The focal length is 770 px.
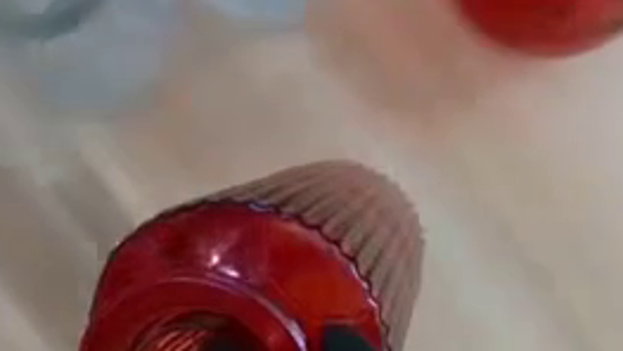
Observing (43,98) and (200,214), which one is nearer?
(200,214)

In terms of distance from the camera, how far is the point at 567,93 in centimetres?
29.6

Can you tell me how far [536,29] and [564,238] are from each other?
8.3 cm

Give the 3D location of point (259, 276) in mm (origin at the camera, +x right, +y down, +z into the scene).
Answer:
(-8, 14, 108)

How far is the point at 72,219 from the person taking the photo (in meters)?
0.307

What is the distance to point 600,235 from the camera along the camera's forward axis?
299 mm

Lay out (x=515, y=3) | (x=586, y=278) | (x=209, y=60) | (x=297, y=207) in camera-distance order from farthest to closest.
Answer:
(x=586, y=278) → (x=209, y=60) → (x=515, y=3) → (x=297, y=207)

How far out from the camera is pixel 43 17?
156mm

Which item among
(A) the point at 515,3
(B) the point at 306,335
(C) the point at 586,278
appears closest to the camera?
(B) the point at 306,335

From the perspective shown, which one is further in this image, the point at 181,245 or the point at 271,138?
the point at 271,138

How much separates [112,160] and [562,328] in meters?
0.177

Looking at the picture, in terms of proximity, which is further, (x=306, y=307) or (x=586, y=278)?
(x=586, y=278)

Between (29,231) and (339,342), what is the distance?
23.7cm

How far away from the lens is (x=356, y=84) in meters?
0.283

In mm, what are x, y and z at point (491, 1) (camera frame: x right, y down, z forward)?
(55, -54, 256)

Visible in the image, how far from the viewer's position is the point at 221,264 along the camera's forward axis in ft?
0.355

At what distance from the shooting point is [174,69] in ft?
0.888

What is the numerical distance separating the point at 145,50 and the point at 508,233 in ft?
0.482

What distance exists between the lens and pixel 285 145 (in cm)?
27.8

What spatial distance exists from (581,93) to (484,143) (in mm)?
40

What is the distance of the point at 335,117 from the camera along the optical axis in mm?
281

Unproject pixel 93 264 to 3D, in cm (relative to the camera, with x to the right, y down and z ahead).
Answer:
(-9.1, 3.7, 30.9)
